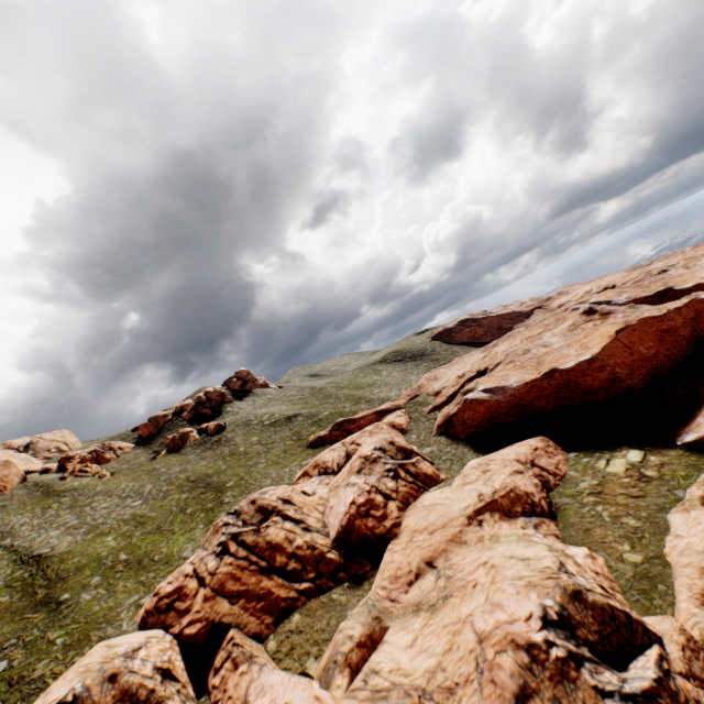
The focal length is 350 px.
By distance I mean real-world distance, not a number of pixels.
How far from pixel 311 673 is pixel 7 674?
2777 centimetres

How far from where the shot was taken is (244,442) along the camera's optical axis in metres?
67.0

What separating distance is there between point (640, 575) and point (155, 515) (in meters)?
54.8

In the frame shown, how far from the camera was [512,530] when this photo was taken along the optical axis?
28.0 metres

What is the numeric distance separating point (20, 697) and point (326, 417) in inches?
1912

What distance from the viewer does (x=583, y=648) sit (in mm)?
16719

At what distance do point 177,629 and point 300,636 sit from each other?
993 cm

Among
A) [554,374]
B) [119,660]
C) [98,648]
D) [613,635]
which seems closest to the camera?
[613,635]

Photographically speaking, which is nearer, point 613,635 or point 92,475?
point 613,635

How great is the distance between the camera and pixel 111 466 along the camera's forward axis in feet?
224

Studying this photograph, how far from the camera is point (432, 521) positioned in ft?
105

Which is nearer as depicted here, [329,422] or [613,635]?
[613,635]

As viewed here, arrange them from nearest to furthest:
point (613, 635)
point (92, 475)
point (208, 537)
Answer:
point (613, 635) → point (208, 537) → point (92, 475)

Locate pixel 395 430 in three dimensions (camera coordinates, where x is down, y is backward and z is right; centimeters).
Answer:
(1230, -5506, 680)

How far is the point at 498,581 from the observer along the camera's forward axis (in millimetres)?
20562

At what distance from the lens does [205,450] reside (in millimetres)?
68125

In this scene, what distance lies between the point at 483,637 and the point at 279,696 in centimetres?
1363

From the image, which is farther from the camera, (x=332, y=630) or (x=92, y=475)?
(x=92, y=475)

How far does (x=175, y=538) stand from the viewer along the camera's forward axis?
43.6 metres

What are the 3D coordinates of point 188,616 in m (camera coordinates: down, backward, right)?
(21.41, -28.48, -13.22)

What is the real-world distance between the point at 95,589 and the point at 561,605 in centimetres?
4445

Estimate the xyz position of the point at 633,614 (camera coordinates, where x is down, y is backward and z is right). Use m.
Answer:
(13.94, -18.70, 14.93)

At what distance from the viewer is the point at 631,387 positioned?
43812 mm
